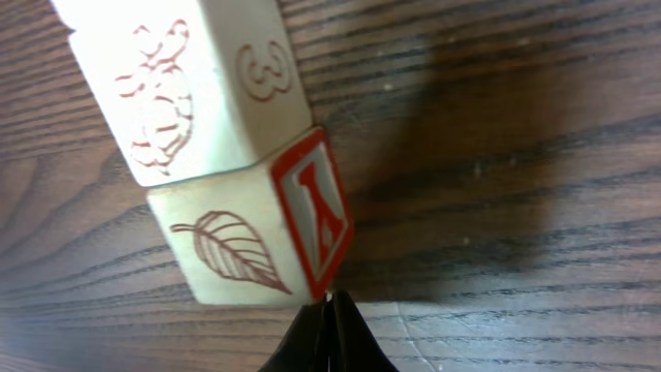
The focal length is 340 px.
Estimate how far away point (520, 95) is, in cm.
6.7
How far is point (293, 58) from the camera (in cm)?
7.8
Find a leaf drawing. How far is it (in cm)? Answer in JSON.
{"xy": [230, 246], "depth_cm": 6.9}
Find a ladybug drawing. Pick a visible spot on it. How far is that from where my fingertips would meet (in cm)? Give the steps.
Where the fingertips would meet: at (326, 307), depth ≈ 9.5 cm
Ladybug drawing: at (155, 84), depth ≈ 5.8 cm
Forward = object depth - fingertip depth = 5.8 - 9.5 = -3.7 cm
Right of the fingertips ≈ -3.0 cm
Down from the fingertips ≈ -5.2 cm
Straight-line distance = sqrt(forward^2 + right^2 + down^2) = sqrt((-3.7)^2 + (-3.0)^2 + (-5.2)^2) = 7.1 cm
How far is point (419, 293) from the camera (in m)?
0.092
